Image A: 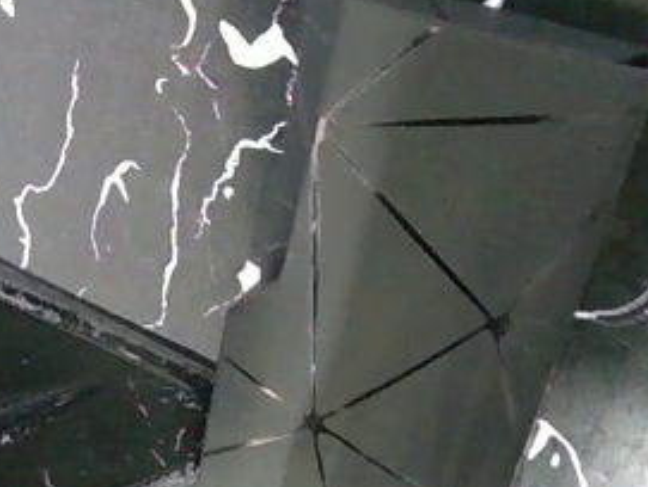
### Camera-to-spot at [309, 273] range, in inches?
6.0 in.

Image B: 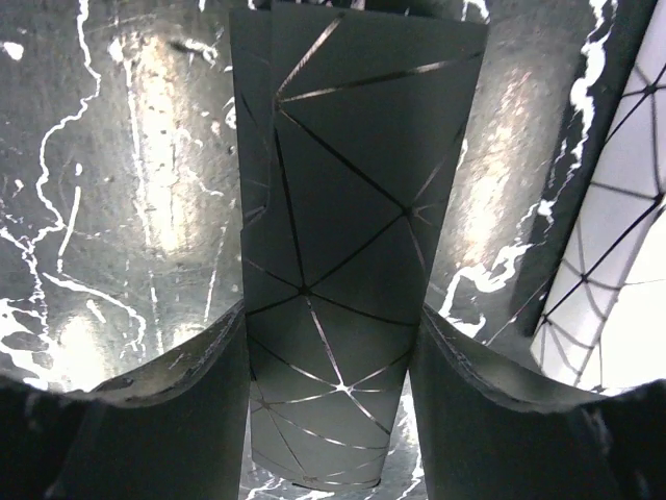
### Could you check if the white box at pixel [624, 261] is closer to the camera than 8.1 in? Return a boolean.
True

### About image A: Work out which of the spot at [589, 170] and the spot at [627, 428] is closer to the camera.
The spot at [589, 170].

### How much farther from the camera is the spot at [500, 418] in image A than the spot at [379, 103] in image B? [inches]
2.7 in.

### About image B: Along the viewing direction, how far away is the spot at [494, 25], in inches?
4.3 in.

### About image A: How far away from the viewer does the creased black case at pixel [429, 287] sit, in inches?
5.9 in.

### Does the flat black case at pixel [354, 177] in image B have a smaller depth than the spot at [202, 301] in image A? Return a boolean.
True

